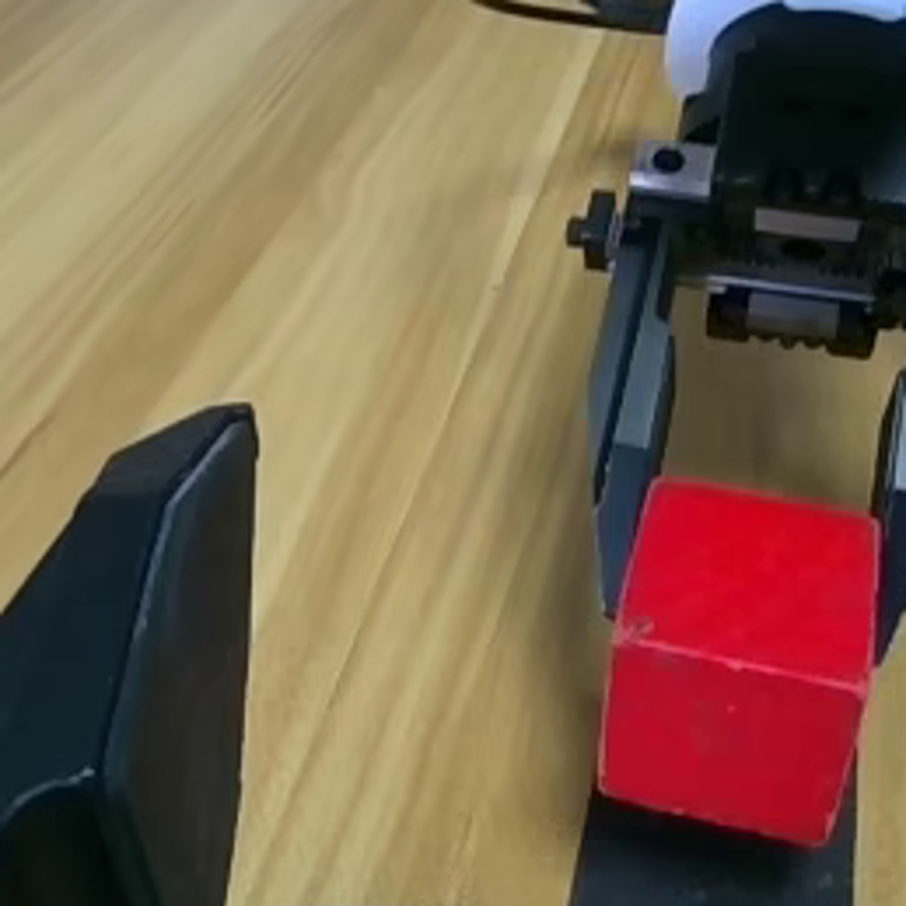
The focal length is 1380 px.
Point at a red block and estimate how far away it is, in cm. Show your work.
Location: (750, 592)
Edge pixels: (709, 821), (774, 499)
Span in the image = √((774 − 709)² + (821 − 499)²) = 328 px
Real span ≈ 5.6 cm
Distance = focal length × real span / span in the image = 1380 × 5.6 / 328 = 23.6 cm
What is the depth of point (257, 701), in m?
0.29
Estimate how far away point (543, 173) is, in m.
0.47
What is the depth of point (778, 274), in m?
0.28
